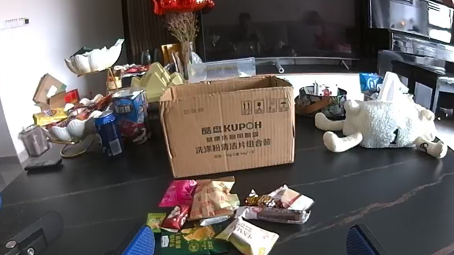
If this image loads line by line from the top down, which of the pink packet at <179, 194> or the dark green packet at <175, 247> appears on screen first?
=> The pink packet
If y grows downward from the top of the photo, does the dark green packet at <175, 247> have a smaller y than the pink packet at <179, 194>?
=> No
